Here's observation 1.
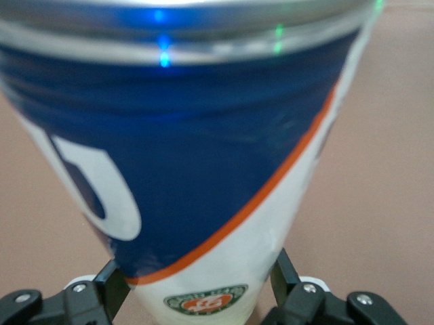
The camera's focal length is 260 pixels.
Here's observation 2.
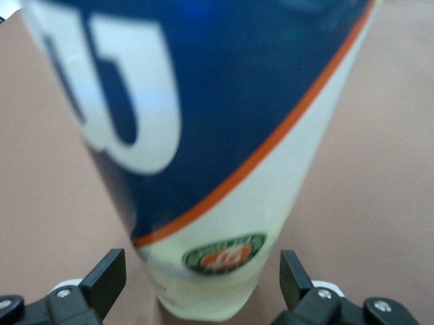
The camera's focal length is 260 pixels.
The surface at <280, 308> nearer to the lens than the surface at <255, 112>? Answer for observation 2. nope
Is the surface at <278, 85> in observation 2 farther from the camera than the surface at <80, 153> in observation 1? nope
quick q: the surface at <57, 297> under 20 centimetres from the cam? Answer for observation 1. yep
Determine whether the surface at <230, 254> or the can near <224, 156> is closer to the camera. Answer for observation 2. the can near <224, 156>
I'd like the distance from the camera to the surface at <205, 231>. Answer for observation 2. 9.3 centimetres
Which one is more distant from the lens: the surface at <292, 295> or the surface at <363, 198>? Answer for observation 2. the surface at <363, 198>
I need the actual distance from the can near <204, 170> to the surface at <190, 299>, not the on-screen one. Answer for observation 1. 5.4 centimetres
